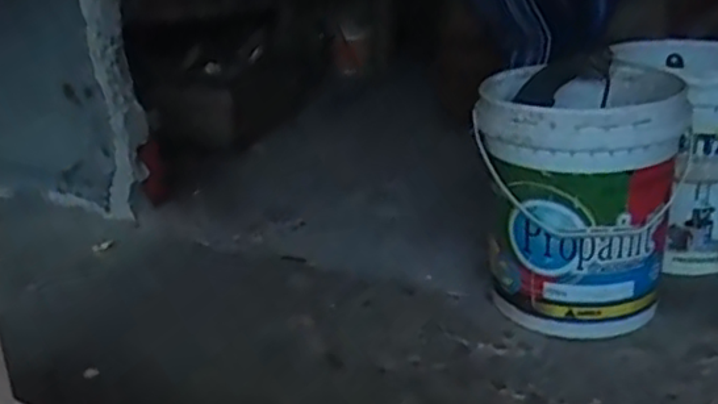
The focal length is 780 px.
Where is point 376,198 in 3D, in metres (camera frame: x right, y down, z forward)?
(0.040, -0.009, 1.782)

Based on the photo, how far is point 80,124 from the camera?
1627 mm

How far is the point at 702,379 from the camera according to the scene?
43.41 inches

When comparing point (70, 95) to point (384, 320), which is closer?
point (384, 320)

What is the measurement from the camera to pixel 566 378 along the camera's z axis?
3.652ft

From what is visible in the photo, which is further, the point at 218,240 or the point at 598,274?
the point at 218,240

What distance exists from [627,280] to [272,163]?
3.095ft

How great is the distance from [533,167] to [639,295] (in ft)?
0.883

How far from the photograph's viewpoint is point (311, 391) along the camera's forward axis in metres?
1.067

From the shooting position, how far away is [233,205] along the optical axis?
5.842 feet

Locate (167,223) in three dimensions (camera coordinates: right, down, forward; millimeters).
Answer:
(-419, 46, 1709)

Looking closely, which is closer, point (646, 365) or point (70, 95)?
point (646, 365)

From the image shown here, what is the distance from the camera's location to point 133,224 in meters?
1.664

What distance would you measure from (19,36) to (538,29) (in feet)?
3.636

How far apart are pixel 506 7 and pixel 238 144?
83.6 centimetres

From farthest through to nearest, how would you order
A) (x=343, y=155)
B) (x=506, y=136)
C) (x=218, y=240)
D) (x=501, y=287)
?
(x=343, y=155) → (x=218, y=240) → (x=501, y=287) → (x=506, y=136)

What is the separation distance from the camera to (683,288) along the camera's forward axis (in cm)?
129.3

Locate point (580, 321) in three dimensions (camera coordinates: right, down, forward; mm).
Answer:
(337, 182, 1196)

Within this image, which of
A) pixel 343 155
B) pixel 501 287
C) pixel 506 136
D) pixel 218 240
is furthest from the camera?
pixel 343 155

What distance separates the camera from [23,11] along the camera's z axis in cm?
158.6

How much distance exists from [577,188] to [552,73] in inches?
10.11

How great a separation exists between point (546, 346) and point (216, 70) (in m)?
1.266

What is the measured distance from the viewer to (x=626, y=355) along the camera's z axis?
1.155m
